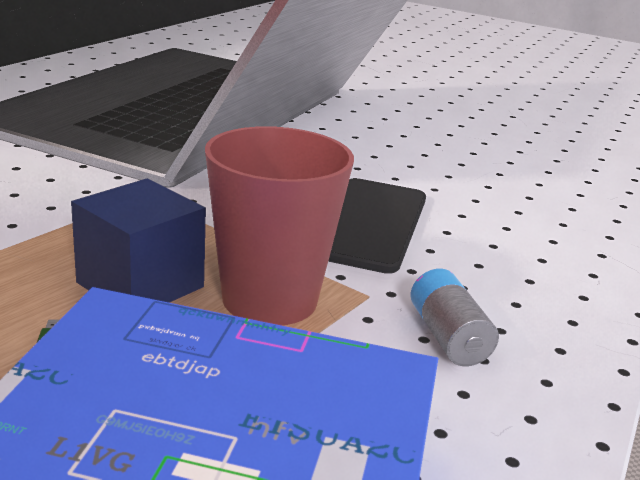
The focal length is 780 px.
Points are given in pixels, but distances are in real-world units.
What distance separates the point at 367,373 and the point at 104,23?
0.84 m

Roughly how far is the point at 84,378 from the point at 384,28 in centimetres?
64.6

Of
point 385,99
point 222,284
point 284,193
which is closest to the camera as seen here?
point 284,193

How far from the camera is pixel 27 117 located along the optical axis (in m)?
0.74

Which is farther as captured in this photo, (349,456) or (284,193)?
(284,193)

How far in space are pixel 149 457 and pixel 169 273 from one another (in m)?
0.20

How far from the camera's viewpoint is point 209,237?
57.8 cm

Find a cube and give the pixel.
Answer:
(139, 241)

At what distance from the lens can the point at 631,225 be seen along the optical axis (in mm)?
669

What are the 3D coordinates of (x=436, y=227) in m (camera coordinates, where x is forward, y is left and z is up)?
(0.631, -0.095, 0.010)

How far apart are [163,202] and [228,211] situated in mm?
64

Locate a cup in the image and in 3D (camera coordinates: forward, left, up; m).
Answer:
[275, 217], at (0.436, 0.025, 0.013)

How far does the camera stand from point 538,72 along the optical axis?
1122mm

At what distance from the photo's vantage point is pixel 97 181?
0.65 metres

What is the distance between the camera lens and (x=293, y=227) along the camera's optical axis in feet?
1.45

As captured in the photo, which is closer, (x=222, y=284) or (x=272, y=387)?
(x=272, y=387)

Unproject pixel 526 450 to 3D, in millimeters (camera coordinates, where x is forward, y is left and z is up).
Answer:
(403, -107, -109)

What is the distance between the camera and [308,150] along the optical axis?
1.638 ft

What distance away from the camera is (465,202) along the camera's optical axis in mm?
682
